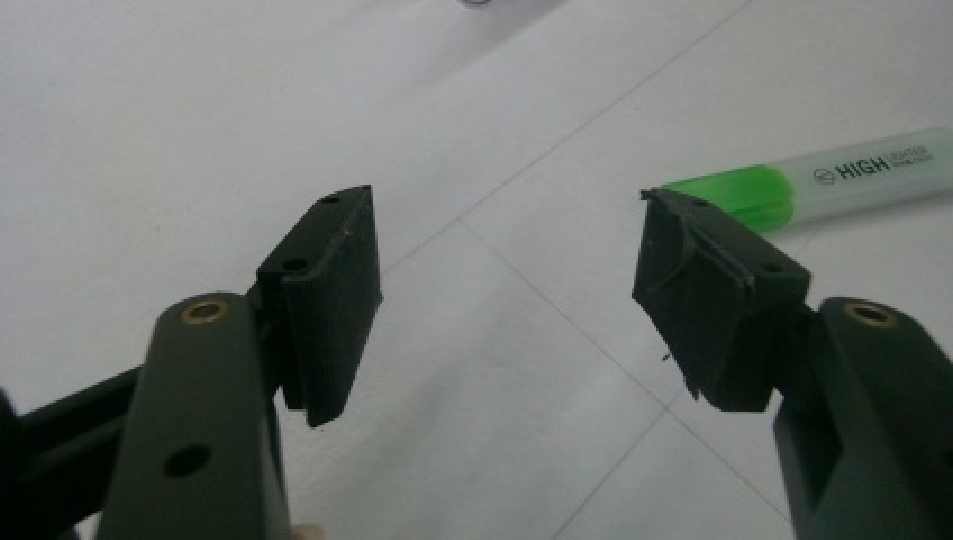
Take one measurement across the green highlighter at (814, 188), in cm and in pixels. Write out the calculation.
Physical size ~ 2.3 cm
Edges: (807, 155), (820, 217)
Apparent size = sqrt((820 - 807)**2 + (217 - 155)**2) = 63 px
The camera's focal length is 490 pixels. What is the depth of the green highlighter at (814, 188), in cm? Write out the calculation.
Depth = focal length * physical size / apparent size = 490 * 2.3 / 63 = 17.9 cm
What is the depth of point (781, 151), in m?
0.19
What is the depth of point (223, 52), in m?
0.22
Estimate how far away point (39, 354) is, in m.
0.14
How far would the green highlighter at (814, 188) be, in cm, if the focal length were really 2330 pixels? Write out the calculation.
Depth = focal length * physical size / apparent size = 2330 * 2.3 / 63 = 85.1 cm
